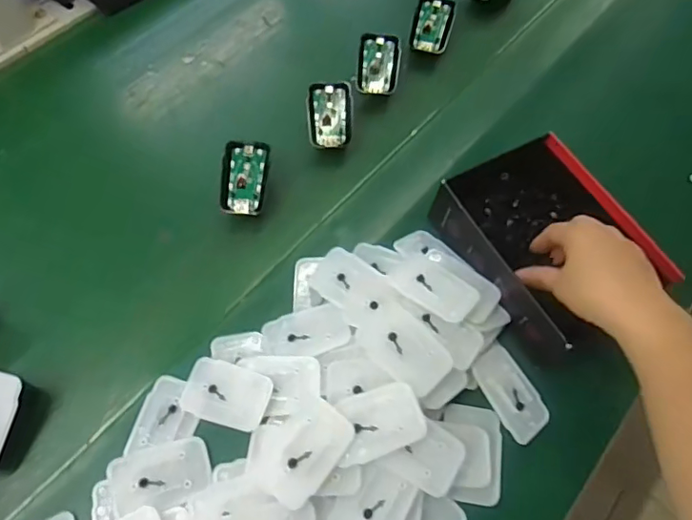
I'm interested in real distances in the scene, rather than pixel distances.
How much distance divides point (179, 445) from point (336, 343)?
14.0 centimetres

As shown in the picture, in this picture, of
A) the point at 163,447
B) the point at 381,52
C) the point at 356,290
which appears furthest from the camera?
the point at 381,52

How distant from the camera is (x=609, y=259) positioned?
1.252 ft

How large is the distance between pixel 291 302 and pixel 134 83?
0.32m

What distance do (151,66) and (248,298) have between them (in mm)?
313

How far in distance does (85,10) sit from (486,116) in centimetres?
49.0

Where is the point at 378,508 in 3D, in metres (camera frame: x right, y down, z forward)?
(0.022, 0.171, 0.369)

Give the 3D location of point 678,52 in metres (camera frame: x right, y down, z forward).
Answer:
(0.414, -0.259, 0.684)

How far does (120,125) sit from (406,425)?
1.327 feet

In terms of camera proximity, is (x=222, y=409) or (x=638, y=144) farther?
(x=638, y=144)

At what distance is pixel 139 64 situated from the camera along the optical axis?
0.58 metres

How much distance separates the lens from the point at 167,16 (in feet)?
2.06

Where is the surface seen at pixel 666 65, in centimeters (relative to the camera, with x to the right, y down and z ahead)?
(39.3, -23.9, 67.1)

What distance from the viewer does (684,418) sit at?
1.093 ft

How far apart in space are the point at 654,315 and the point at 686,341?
0.02 metres

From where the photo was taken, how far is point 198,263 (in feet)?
1.56

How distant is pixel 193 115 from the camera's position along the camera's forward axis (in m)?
0.55

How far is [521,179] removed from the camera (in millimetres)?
503

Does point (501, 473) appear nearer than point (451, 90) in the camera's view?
Yes

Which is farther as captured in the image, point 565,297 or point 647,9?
point 647,9

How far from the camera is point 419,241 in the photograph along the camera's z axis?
483 mm

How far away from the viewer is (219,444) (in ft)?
1.30

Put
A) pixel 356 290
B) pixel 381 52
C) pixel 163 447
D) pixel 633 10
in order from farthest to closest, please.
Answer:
pixel 633 10 → pixel 381 52 → pixel 356 290 → pixel 163 447
